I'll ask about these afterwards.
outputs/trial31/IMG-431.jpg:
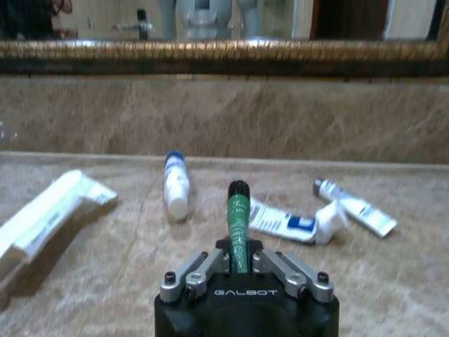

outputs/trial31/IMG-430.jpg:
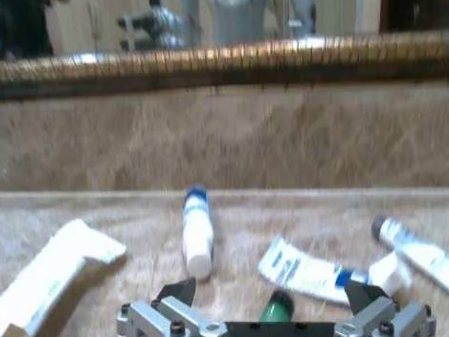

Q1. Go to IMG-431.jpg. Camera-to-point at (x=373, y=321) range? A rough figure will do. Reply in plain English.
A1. The camera is 0.19 metres from the point at (x=373, y=321).

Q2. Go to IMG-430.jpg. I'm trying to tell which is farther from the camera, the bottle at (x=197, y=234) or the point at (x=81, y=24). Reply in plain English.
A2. the point at (x=81, y=24)

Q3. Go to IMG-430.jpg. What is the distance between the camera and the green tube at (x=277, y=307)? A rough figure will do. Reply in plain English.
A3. 0.26 metres from the camera.

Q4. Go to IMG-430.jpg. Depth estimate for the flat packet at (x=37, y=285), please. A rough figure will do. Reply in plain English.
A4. That's 0.29 metres.

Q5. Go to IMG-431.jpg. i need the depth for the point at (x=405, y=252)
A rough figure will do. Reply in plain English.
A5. Close to 0.26 metres.

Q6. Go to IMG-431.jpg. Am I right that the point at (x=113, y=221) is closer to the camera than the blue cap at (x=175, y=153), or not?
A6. Yes.

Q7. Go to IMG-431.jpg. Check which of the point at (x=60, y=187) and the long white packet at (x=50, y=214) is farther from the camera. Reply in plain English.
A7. Looks like the point at (x=60, y=187).

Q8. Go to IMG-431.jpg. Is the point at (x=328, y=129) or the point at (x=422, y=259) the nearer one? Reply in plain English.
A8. It's the point at (x=422, y=259).

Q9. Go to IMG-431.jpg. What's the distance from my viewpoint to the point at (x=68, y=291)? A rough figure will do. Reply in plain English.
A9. Close to 0.22 metres.

